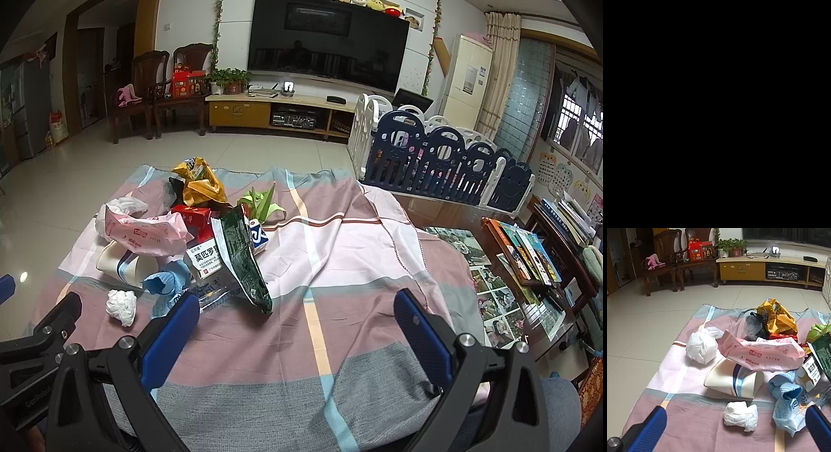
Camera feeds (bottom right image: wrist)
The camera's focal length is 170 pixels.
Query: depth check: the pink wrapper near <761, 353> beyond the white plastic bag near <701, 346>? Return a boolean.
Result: false
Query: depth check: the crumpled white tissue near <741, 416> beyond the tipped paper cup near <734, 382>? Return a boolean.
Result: false
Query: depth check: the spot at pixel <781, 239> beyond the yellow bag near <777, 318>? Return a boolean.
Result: true
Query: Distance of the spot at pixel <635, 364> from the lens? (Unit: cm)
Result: Roughly 116.7cm from the viewpoint.
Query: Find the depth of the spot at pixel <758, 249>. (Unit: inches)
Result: 89.7in.
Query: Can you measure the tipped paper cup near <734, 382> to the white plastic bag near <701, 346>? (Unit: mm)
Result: 119mm or so.
